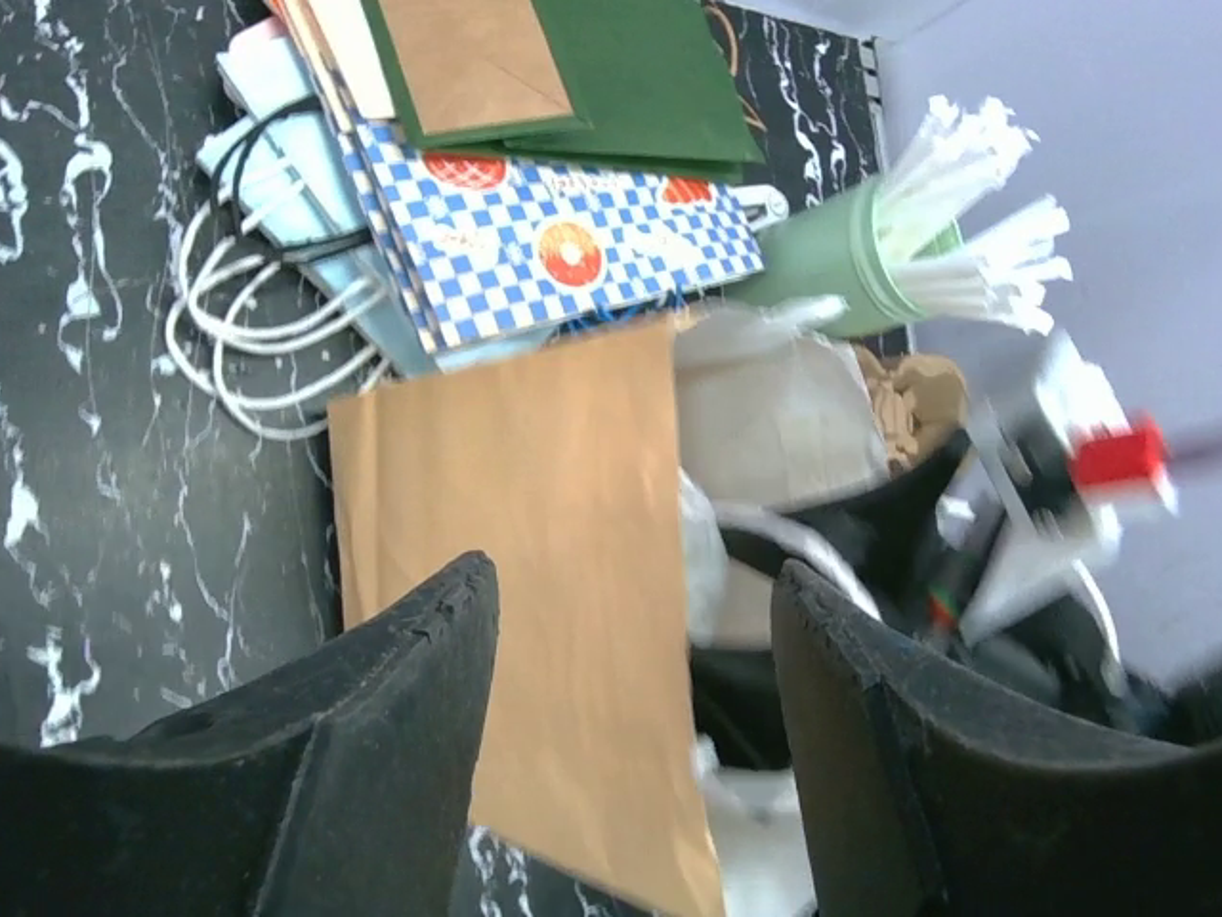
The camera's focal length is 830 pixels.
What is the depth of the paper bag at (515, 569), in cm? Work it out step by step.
True size ≈ 20.3 cm
Edges: (497, 362), (542, 859)
Size in pixels = sqrt((542 - 497)^2 + (859 - 362)^2) = 499 px
Depth = focal length * true size / size in pixels = 830 * 20.3 / 499 = 33.8 cm
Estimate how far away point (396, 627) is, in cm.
10.3
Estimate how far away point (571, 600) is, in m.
0.309
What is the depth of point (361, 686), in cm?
8.4
